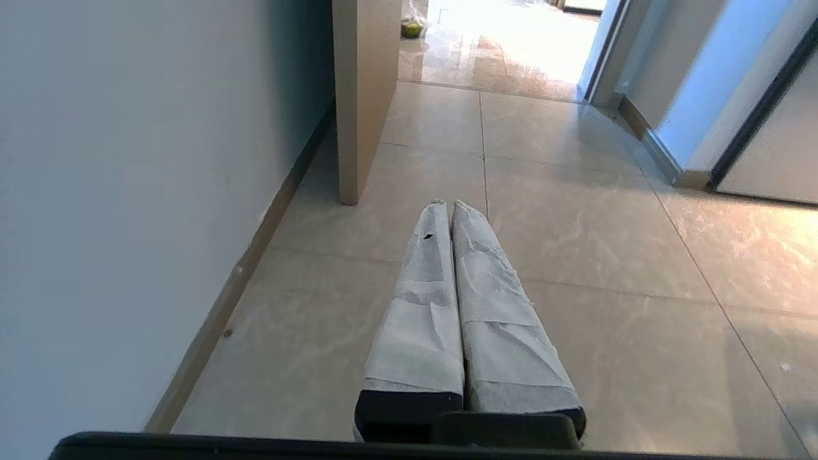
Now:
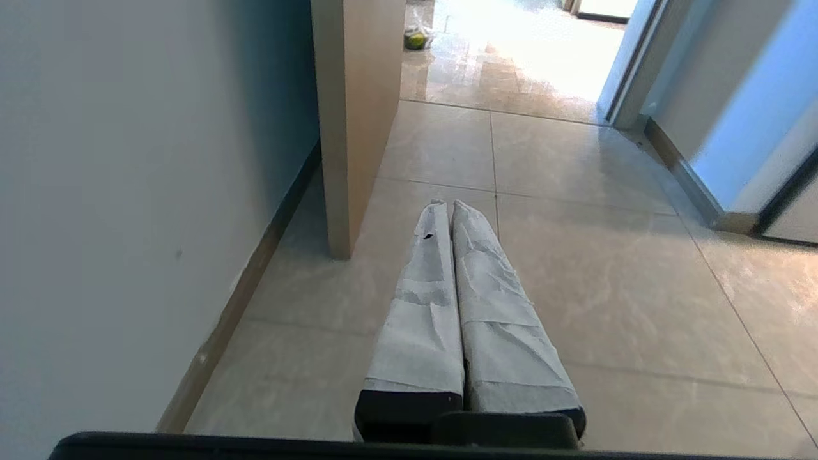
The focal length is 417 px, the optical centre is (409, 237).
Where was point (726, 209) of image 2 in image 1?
[684, 168]
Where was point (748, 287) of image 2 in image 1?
[699, 230]
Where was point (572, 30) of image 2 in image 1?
[558, 22]
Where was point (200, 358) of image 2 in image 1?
[238, 269]
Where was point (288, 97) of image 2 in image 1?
[303, 66]
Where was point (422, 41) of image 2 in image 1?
[417, 30]
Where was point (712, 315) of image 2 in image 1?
[667, 250]
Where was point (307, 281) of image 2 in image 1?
[321, 221]
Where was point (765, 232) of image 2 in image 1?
[717, 188]
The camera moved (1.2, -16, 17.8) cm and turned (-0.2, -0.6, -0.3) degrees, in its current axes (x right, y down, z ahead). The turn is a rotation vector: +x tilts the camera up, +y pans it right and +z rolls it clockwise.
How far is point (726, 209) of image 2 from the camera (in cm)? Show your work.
Same point in image 1: (684, 168)
Lens distortion: small
Without the rotation = (684, 168) rotated by (0.2, 0.6, 0.3) degrees = (691, 167)
Shift in y = 167 - 209 = -42 px
Pixels from centre = 167 - 237 = -70 px
Depth = (focal length * move down - pixels from centre * move ahead) / shift = (417 * (-16) - (-70) * 17.8) / (-42) = (-6672 - (-1246)) / (-42) = -5426 / (-42) = 129.2 cm
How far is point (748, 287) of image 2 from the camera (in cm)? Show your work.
Same point in image 1: (699, 230)
Lens distortion: small
Without the rotation = (699, 230) rotated by (0.2, 0.6, 0.3) degrees = (706, 230)
Shift in y = 230 - 287 = -57 px
Pixels from centre = 230 - 237 = -7 px
Depth = (focal length * move down - pixels from centre * move ahead) / shift = (417 * (-16) - (-7) * 17.8) / (-57) = (-6672 - (-124.6)) / (-57) = -6547.4 / (-57) = 114.9 cm
